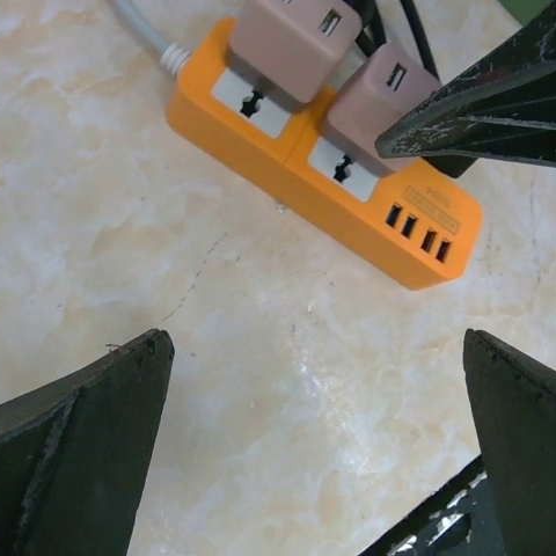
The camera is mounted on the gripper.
Compared with the plug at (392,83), does the orange socket strip have more room between it and the photo's top edge? yes
To find the plug in a copy of this photo flipped top-to-bottom, should you look on the right or left? right
If each half of the frame held a separate inventory, which half's inventory, left or right, would contain the plug? right
Which thirds line would the orange socket strip have to cross the centre of the frame to reach: right or left? left
